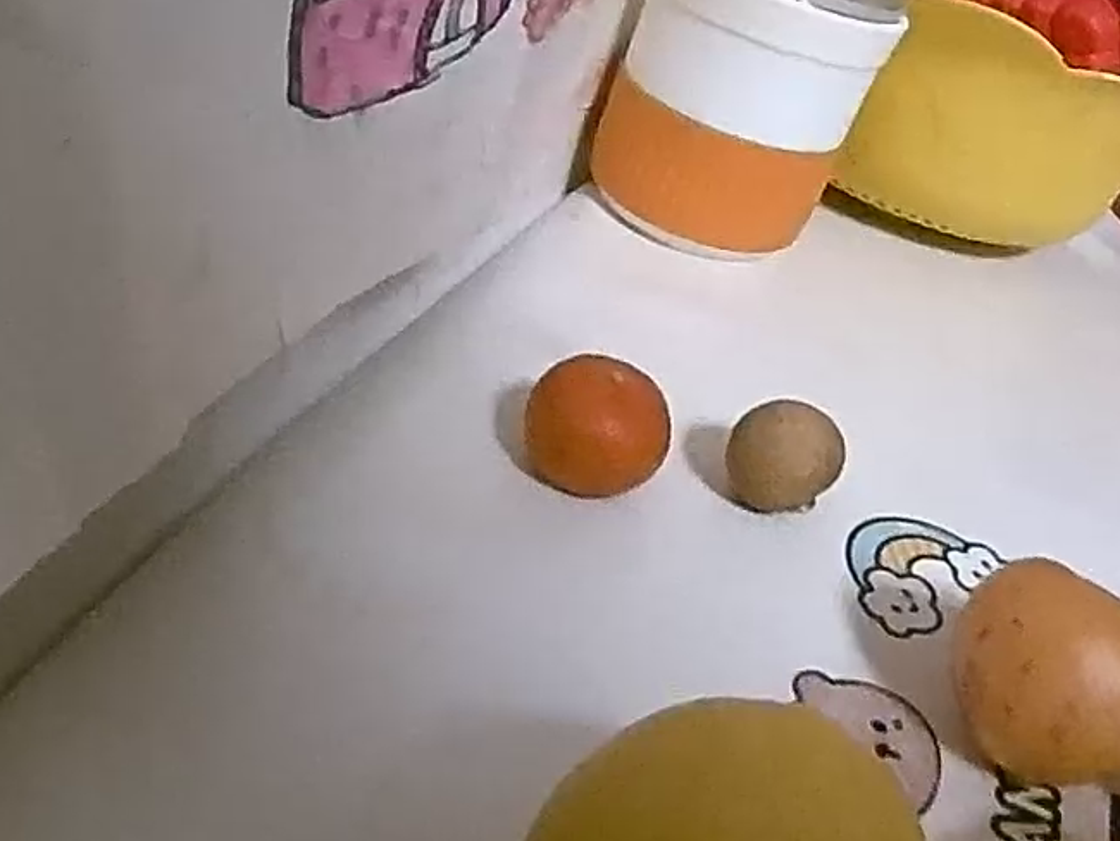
- A person stands in front of the camera, facing it. Which of their hands, left or right, is farther from the small brown ball-like fruit @ x=788, y=450?
- Right
- Is the statement that the small brown ball-like fruit @ x=788, y=450 outsizes the orange-and-white cup @ x=759, y=45 in real life untrue?
- Yes
- At the same range, which of the orange-and-white cup @ x=759, y=45 or the small brown ball-like fruit @ x=788, y=450 would return more points to a depth camera?
- The orange-and-white cup
- Does the left side of the frame lie nearer to the small brown ball-like fruit @ x=788, y=450 than the right side does?
- No
